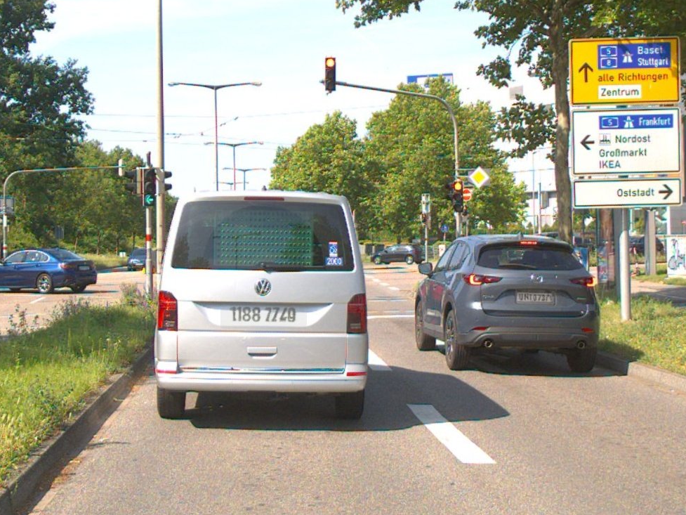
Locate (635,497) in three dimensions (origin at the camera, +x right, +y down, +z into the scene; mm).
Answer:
(1824, 1425, 7199)

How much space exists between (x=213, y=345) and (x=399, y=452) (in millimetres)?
1743

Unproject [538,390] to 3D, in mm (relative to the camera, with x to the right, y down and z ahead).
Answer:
(2081, 1356, 12281)

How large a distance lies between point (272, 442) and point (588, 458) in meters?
2.39

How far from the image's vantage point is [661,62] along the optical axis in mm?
20634

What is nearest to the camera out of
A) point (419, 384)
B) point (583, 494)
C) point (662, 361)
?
point (583, 494)

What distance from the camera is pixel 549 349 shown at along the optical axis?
47.0 feet

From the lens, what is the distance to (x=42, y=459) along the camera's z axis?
7285 millimetres

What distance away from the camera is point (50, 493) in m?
6.88

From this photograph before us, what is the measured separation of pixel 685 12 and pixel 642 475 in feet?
53.0

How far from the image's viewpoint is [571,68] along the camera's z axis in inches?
818

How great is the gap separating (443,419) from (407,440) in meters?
1.14

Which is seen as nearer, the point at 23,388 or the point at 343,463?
the point at 343,463

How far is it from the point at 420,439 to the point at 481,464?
3.25 feet

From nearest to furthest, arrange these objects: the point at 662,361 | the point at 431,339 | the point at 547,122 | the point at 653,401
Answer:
the point at 653,401 → the point at 662,361 → the point at 431,339 → the point at 547,122

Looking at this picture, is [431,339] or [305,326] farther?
[431,339]

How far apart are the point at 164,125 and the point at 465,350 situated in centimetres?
1609

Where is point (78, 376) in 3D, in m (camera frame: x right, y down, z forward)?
(-2.38, 1.02, 10.13)

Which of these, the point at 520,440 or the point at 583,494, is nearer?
the point at 583,494

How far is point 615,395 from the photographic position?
12.1 metres

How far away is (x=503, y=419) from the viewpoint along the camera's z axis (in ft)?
34.0

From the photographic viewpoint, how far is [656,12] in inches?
884

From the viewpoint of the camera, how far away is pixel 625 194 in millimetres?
20730
